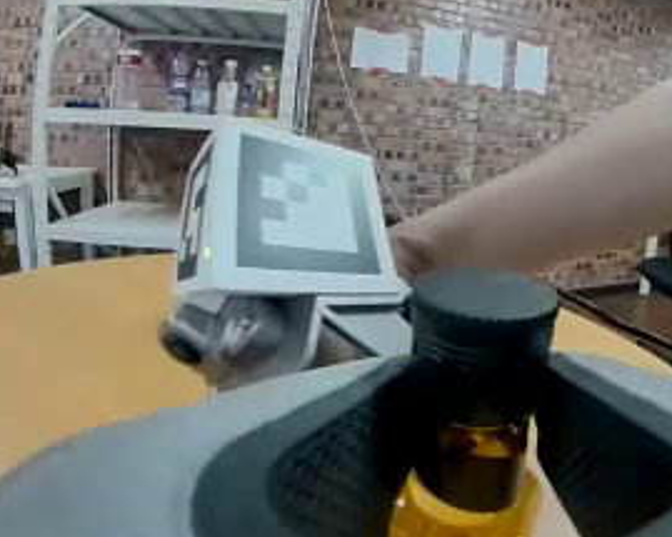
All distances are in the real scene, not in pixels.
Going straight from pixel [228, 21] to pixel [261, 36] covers 0.30 meters.
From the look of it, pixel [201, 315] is 0.16 meters from the camera.
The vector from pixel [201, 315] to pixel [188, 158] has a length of 2.00 meters.
